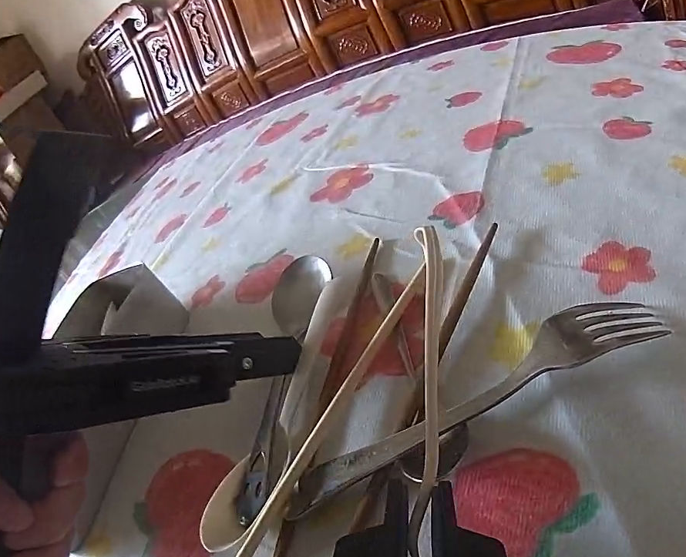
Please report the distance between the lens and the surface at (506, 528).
13.6 cm.
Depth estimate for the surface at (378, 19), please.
117.0 cm.
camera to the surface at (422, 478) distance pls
15.9 cm.
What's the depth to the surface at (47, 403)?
12.0 cm.
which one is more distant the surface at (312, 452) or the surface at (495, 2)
The surface at (495, 2).
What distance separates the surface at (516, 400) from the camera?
17.0 cm.
